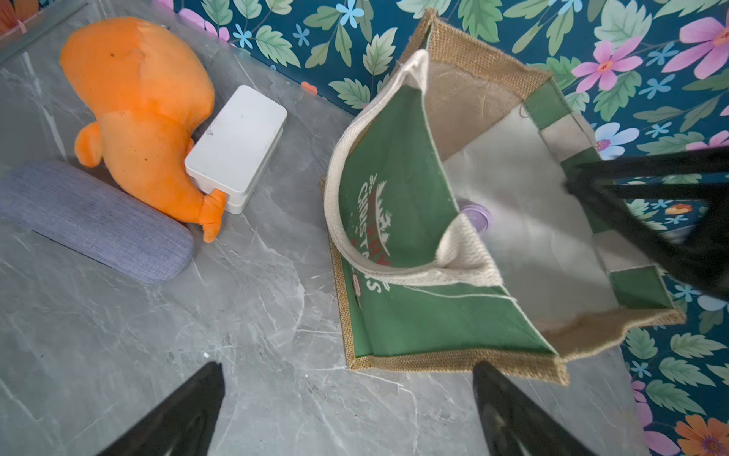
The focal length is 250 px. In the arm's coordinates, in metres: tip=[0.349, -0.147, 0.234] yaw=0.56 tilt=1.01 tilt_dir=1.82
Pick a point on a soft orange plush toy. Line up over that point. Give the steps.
Soft orange plush toy: at (137, 114)
Going straight down, the gripper lands at: (264, 370)
Offset right in the picture ≈ -0.160 m
Offset up in the picture ≈ 0.209 m
Picture right, in the arm's axes = (cos(yaw), sin(yaw)) = (cos(0.56), sin(0.56)) = (0.847, 0.531)
Picture up, in the arm's axes = (-sin(yaw), cos(yaw)) = (-0.531, 0.847)
Move = offset right × picture right + offset up × picture up = -0.160 × (0.847, 0.531) + 0.209 × (-0.531, 0.847) = (-0.246, 0.092) m
Target = tip + move = (0.349, -0.147) + (-0.246, 0.092) = (0.103, -0.055) m
Length of the move = √((-0.246)² + 0.092²) = 0.263 m
Lined up before the move (within 0.02 m)? 0.263 ≥ 0.02, so no
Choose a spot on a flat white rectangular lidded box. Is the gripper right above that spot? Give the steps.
Flat white rectangular lidded box: at (236, 146)
Going straight down, the gripper lands at: (264, 370)
Offset right in the picture ≈ -0.071 m
Offset up in the picture ≈ 0.217 m
Picture right, in the arm's axes = (cos(yaw), sin(yaw)) = (cos(0.56), sin(0.56)) = (0.847, 0.531)
Picture up, in the arm's axes = (-sin(yaw), cos(yaw)) = (-0.531, 0.847)
Move = offset right × picture right + offset up × picture up = -0.071 × (0.847, 0.531) + 0.217 × (-0.531, 0.847) = (-0.175, 0.146) m
Target = tip + move = (0.349, -0.147) + (-0.175, 0.146) = (0.174, -0.001) m
Length of the move = √((-0.175)² + 0.146²) = 0.228 m
Lined up (within 0.02 m)? 0.228 ≥ 0.02, so no
